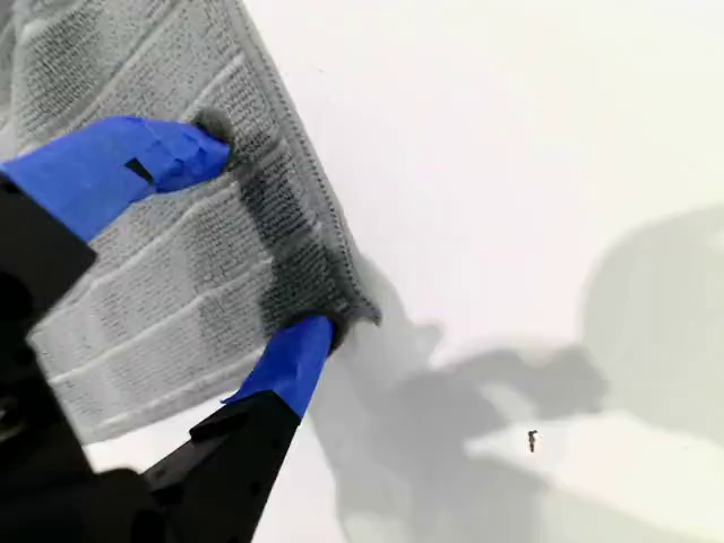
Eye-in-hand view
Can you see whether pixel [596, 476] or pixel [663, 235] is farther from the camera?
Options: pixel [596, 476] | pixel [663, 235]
pixel [596, 476]
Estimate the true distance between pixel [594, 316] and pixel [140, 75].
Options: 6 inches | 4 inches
6 inches
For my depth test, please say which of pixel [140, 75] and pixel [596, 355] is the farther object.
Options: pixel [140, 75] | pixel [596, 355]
pixel [140, 75]
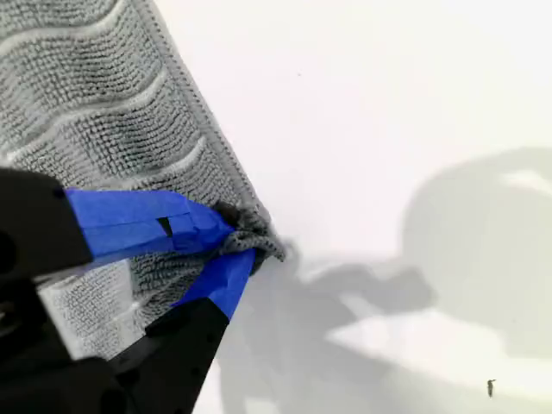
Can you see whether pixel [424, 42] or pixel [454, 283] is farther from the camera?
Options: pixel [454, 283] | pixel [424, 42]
pixel [454, 283]
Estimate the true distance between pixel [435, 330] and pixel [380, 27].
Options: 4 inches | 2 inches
4 inches
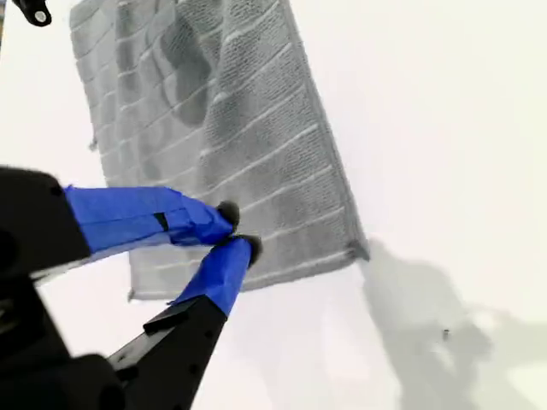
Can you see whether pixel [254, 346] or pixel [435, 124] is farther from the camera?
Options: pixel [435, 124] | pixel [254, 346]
pixel [254, 346]
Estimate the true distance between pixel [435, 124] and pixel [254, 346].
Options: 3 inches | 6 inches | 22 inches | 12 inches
6 inches
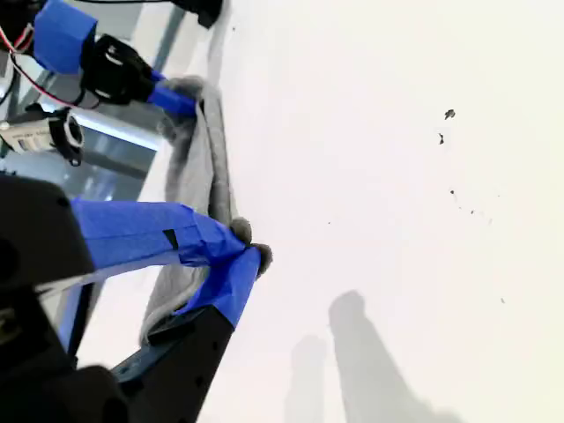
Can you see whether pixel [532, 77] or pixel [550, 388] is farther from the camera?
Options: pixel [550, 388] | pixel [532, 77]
pixel [532, 77]
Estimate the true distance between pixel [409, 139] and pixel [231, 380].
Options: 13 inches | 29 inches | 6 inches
6 inches
